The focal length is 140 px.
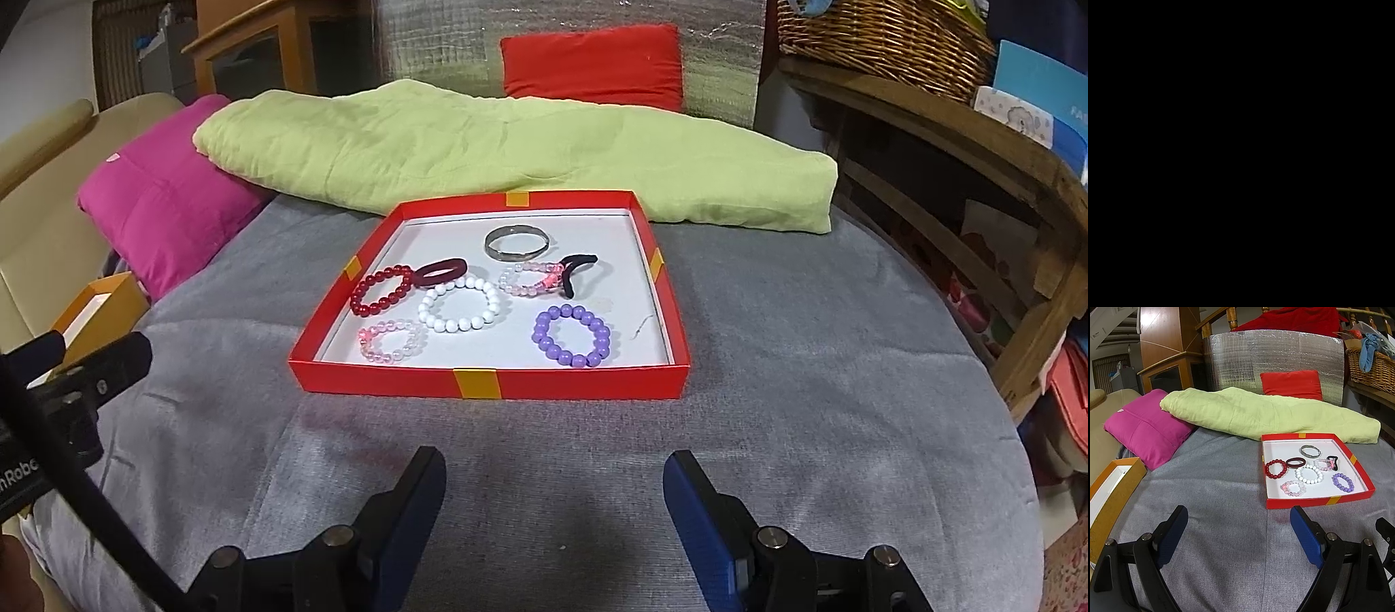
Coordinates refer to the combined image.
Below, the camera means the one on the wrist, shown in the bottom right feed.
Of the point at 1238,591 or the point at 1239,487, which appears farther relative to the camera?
the point at 1239,487

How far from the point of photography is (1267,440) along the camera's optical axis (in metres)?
0.468

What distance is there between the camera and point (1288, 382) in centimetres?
83.4

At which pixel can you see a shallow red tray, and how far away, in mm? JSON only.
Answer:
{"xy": [1353, 497], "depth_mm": 230}

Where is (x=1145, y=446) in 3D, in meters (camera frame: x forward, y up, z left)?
(0.413, 0.050, 0.334)

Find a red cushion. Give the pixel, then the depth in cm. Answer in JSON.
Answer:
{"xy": [1291, 383], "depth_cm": 82.8}

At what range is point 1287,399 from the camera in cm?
68.0

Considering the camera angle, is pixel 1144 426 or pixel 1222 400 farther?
pixel 1222 400

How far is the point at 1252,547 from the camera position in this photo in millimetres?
205

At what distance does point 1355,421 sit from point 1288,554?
0.546 metres

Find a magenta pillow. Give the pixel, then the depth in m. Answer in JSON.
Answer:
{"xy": [1149, 426], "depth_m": 0.441}

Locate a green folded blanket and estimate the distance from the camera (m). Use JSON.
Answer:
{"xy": [1261, 415], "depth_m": 0.487}

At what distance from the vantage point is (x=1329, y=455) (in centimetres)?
36.6

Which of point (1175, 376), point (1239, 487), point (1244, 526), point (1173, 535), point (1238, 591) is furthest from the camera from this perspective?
point (1175, 376)

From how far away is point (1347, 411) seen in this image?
46.7cm

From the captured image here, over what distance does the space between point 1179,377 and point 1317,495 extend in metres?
1.005

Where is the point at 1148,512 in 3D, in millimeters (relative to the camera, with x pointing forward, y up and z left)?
(275, -124, 226)

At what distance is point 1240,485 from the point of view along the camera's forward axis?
1.074ft

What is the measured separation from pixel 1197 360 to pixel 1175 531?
111.3 cm

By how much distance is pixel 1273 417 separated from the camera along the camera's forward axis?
19.06 inches

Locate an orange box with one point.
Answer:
(1106,513)

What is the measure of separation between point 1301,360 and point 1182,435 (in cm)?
92.3

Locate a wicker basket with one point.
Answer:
[1378,370]
